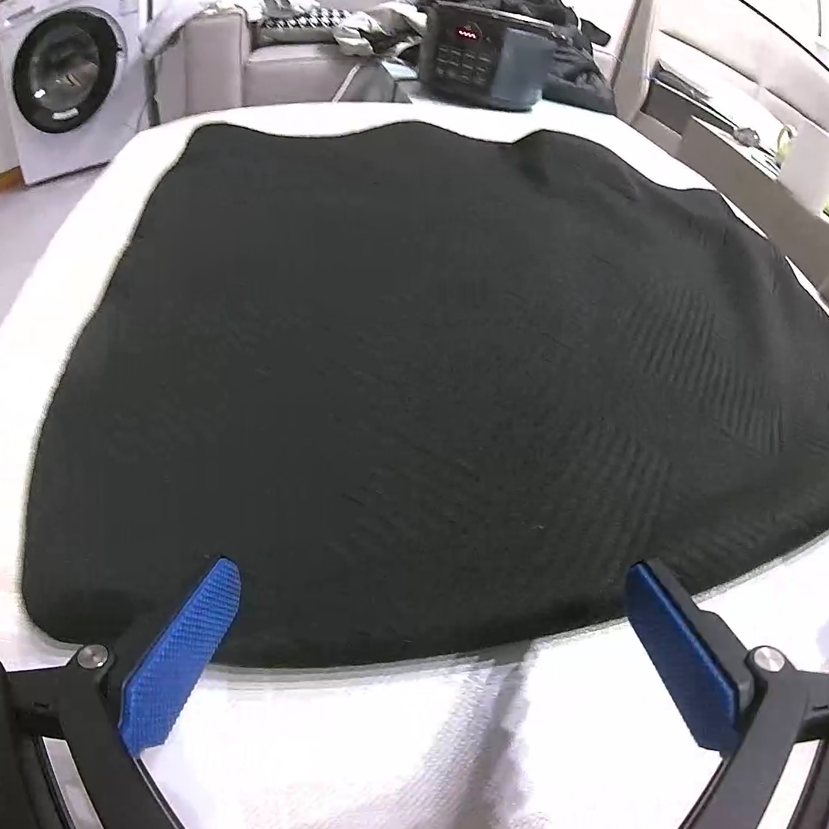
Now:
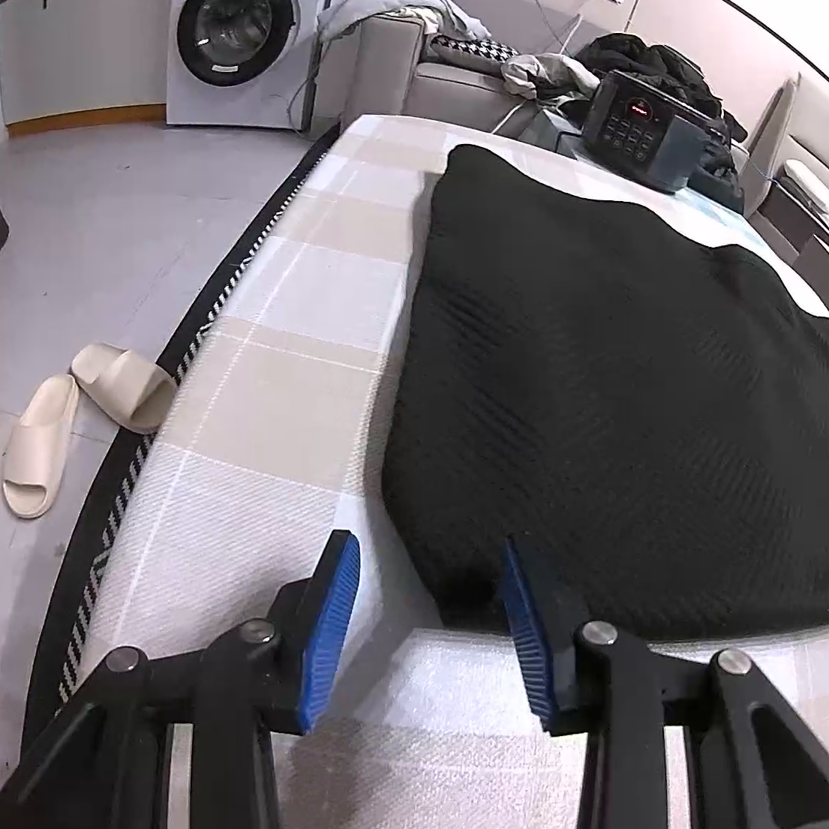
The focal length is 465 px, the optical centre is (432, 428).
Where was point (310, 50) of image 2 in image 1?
[142, 71]
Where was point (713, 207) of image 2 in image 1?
[574, 113]
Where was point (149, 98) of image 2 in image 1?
[4, 165]
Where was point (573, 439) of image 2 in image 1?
[249, 438]
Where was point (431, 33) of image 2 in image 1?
[256, 19]
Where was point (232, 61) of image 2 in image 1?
[70, 104]
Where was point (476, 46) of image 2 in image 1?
[305, 18]
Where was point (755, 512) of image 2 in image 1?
[561, 463]
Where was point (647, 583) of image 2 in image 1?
[350, 609]
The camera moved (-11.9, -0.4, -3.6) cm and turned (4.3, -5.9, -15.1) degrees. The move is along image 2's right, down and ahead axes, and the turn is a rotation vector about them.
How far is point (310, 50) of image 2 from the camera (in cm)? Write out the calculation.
In image 1: (142, 71)
Lens distortion: too large to triangulate
Estimated depth ≈ 135.4 cm
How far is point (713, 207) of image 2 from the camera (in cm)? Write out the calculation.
In image 1: (574, 113)
Lens distortion: too large to triangulate
Estimated depth ≈ 106.7 cm
